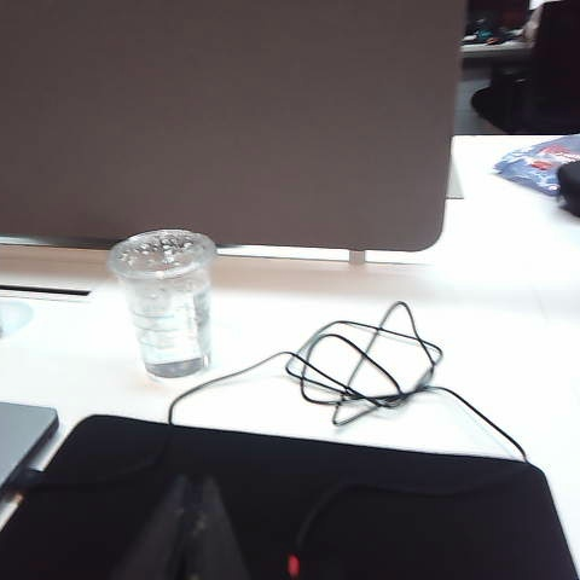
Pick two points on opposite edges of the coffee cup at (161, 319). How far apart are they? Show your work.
True size ≈ 13.7 cm
Endpoints: (161, 230), (161, 377)
Size in the image = 377 − 230 = 147 px
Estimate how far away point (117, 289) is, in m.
0.70
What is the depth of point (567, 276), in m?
0.66
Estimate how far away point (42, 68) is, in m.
0.68
